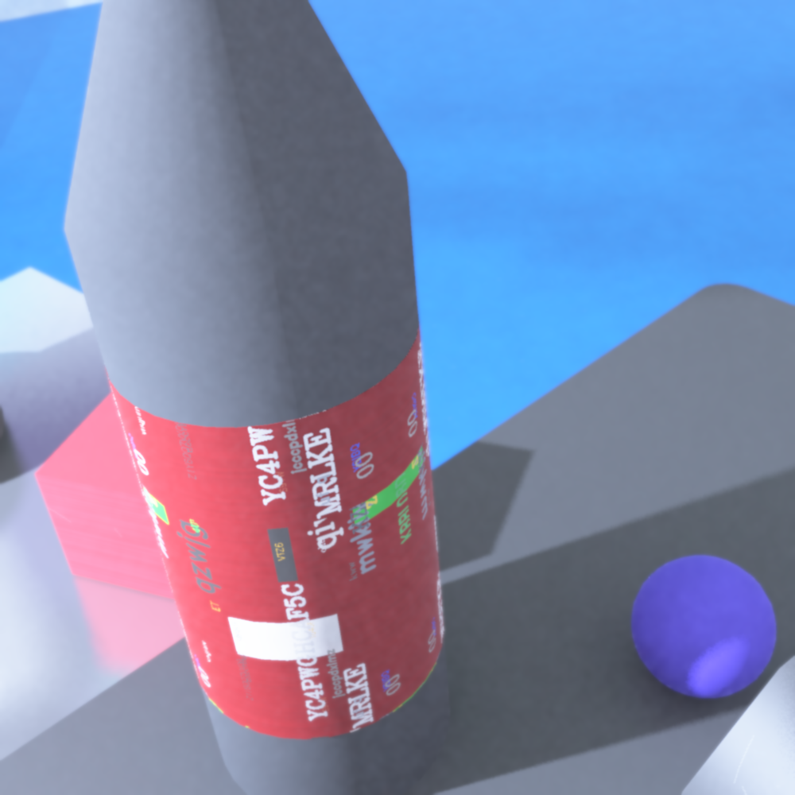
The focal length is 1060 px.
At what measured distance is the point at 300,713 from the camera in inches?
11.19

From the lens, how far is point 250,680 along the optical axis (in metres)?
0.280

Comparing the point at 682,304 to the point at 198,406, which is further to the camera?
the point at 682,304

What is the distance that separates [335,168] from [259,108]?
0.019 meters

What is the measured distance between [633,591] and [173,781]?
0.169m

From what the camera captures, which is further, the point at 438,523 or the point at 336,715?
the point at 438,523

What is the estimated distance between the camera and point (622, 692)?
0.343 meters

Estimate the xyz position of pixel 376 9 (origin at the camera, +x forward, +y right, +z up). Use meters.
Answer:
(3.064, -0.061, 1.125)

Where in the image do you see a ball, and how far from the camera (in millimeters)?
(703, 626), 313 millimeters

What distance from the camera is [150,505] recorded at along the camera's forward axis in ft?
0.857

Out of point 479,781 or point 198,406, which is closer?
point 198,406

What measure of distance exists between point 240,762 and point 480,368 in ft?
4.280

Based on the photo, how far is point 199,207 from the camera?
0.658 ft

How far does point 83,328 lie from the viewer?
551 mm

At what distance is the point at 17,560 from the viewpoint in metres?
0.416

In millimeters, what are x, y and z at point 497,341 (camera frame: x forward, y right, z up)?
(1651, 156, 88)

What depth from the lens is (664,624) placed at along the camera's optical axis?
31.9cm

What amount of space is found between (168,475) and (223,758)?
129 mm
